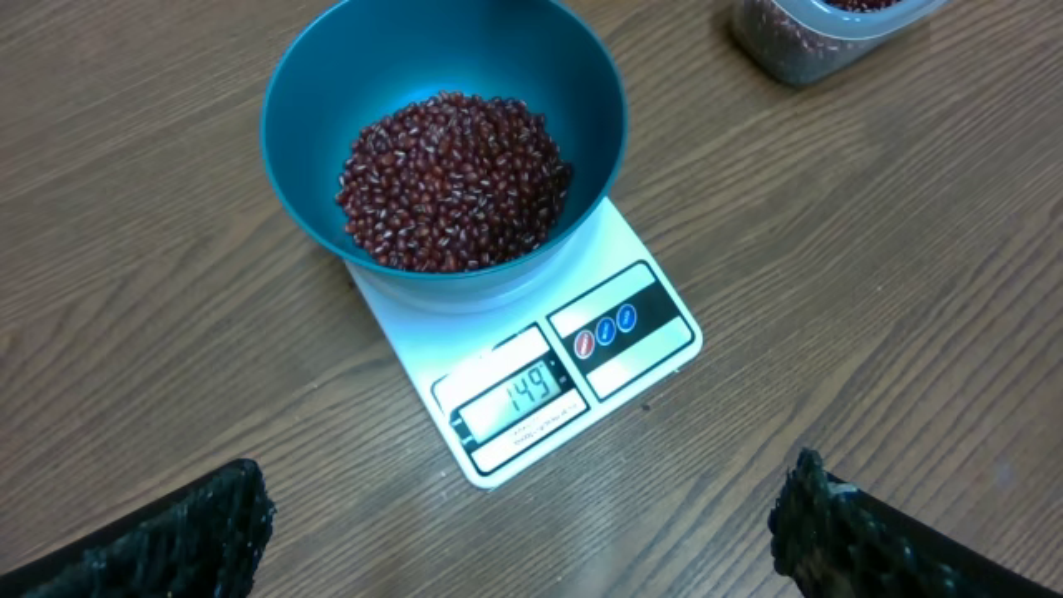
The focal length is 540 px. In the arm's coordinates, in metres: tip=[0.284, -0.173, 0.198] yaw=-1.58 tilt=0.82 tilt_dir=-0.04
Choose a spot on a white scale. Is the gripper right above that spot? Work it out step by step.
White scale: at (525, 362)
Where the gripper would land: (519, 503)
Gap right in the picture ≈ 0.002 m
Gap up in the picture ≈ 0.072 m
Picture right, in the arm's axes = (cos(yaw), sin(yaw)) = (cos(-1.58), sin(-1.58)) = (-0.009, -1.000)
Picture up, in the arm's axes = (-sin(yaw), cos(yaw)) = (1.000, -0.009)
Move = gap right × picture right + gap up × picture up = 0.002 × (-0.009, -1.000) + 0.072 × (1.000, -0.009) = (0.072, -0.003) m
Target = tip + move = (0.284, -0.173) + (0.072, -0.003) = (0.356, -0.176) m
Length of the move = √(0.072² + (-0.003)²) = 0.072 m
Lined up (within 0.02 m)? 0.072 ≥ 0.02, so no
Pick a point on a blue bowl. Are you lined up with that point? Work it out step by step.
Blue bowl: at (386, 50)
Where the gripper would land: (519, 503)
Gap right in the picture ≈ -0.077 m
Gap up in the picture ≈ 0.230 m
Picture right, in the arm's axes = (cos(yaw), sin(yaw)) = (cos(-1.58), sin(-1.58)) = (-0.009, -1.000)
Picture up, in the arm's axes = (-sin(yaw), cos(yaw)) = (1.000, -0.009)
Move = gap right × picture right + gap up × picture up = -0.077 × (-0.009, -1.000) + 0.230 × (1.000, -0.009) = (0.231, 0.075) m
Target = tip + move = (0.284, -0.173) + (0.231, 0.075) = (0.515, -0.098) m
Length of the move = √(0.231² + 0.075²) = 0.243 m
Lined up (within 0.02 m)? 0.243 ≥ 0.02, so no
